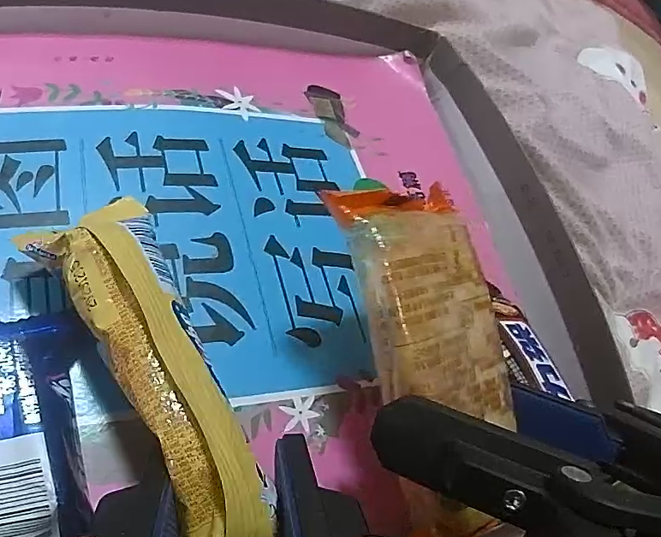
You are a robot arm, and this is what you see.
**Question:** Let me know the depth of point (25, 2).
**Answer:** 17 centimetres.

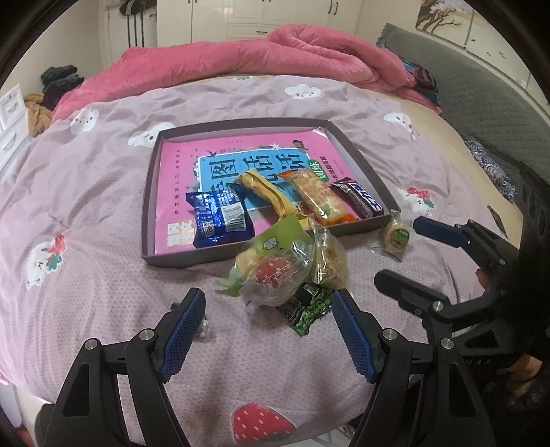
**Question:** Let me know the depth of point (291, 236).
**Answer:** 17 centimetres.

